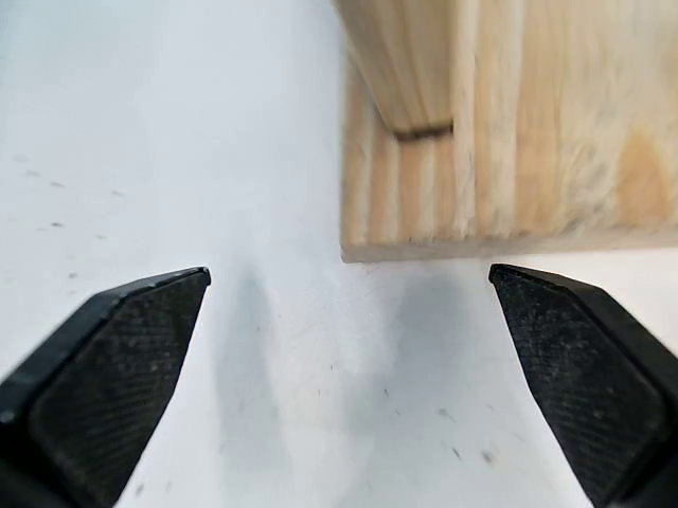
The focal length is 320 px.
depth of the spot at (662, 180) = 9 cm
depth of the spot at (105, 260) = 13 cm
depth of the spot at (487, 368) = 10 cm
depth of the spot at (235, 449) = 10 cm
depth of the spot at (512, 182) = 10 cm
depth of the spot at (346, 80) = 12 cm
